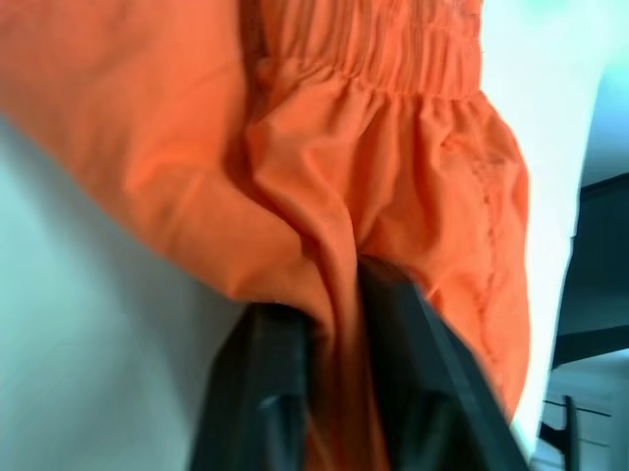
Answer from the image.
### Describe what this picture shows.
A close-up of a black gripper holding a piece of bunched orange fabric with a gathered, elastic-looking band, above a pale surface.

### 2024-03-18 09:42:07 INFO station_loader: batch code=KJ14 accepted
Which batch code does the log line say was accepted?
The accepted batch code was KJ14.

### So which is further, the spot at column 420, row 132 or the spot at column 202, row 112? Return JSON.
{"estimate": "spot at column 420, row 132"}

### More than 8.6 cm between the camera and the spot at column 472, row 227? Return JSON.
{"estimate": true}

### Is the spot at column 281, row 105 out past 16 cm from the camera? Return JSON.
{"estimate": false}

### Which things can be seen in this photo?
Orange fabric, black gripper fingers, a pale surface, dark objects at the right edge

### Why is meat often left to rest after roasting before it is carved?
Resting lets the juices settle back into the meat, so less is lost when it is cut.

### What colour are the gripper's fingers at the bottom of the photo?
Black

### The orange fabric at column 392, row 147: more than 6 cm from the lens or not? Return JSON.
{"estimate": true}

